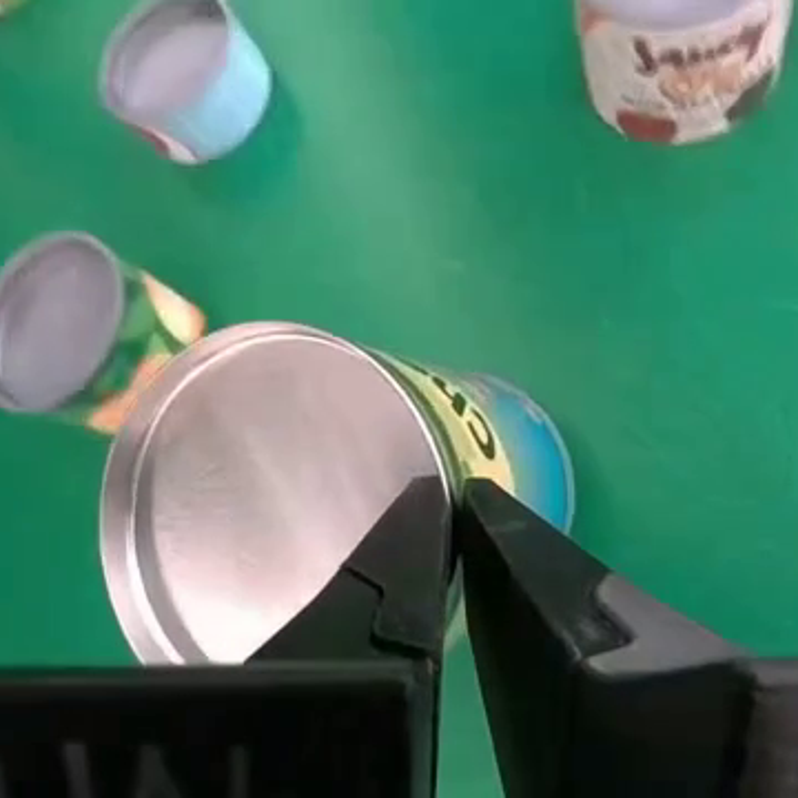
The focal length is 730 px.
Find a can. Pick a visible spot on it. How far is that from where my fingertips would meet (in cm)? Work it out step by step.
Where the fingertips would meet: at (470, 524), depth ≈ 10.9 cm
Can: at (85, 324), depth ≈ 23.8 cm
Ahead = object depth - fingertip depth = 23.8 - 10.9 = 12.9 cm
Right of the fingertips ≈ -11.4 cm
Down from the fingertips ≈ -4.3 cm
Straight-line distance = √(ahead² + right² + down²) = √(12.9² + (-11.4)² + (-4.3)²) = 17.7 cm
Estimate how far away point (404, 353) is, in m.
0.251
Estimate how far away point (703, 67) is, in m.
0.205
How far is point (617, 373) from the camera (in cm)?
22.6
